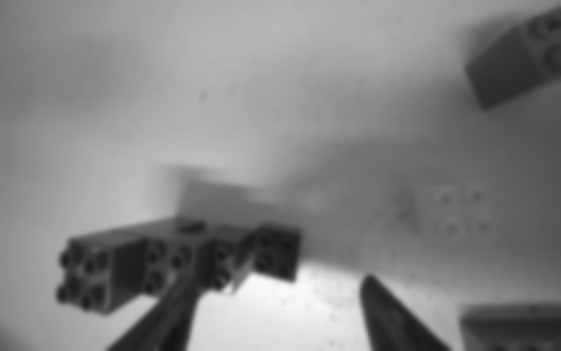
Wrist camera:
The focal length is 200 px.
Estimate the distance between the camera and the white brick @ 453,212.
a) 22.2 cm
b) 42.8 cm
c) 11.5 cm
c

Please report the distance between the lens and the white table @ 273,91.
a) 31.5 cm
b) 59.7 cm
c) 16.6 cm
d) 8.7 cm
c

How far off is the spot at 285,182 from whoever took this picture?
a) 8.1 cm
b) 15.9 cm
b

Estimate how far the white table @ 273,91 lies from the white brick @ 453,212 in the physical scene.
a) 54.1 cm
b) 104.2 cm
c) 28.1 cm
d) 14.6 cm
d

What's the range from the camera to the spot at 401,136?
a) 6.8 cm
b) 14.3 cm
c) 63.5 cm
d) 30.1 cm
b

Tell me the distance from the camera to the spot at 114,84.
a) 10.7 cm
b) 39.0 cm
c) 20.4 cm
c

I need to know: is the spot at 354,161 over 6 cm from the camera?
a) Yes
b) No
a

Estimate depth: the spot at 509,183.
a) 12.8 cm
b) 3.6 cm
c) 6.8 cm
a

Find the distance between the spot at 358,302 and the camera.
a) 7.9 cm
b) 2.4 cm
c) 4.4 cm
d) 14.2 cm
d

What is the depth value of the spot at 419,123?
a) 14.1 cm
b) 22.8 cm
a

